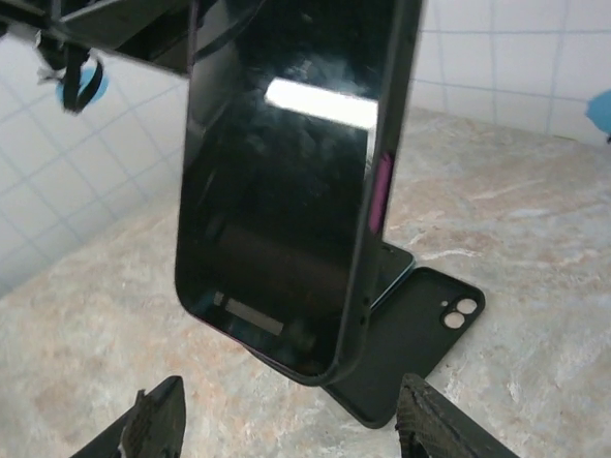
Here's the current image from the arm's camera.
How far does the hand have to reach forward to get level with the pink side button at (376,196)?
About 17 millimeters
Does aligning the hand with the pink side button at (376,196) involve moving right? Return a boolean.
True
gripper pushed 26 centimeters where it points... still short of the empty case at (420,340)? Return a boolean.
False
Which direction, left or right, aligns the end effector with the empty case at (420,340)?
Right
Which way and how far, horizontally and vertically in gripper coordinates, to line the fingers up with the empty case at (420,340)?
Right by 109 millimeters, down by 143 millimeters
